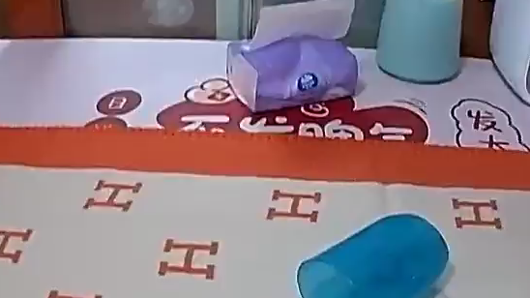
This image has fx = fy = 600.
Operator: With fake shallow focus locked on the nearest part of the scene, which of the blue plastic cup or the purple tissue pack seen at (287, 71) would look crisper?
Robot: The blue plastic cup.
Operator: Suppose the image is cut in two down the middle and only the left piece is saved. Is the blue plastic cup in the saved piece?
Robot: No.
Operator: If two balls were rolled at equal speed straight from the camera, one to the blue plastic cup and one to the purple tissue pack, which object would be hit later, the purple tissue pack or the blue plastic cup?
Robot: The purple tissue pack.
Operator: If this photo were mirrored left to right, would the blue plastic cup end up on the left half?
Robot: Yes.
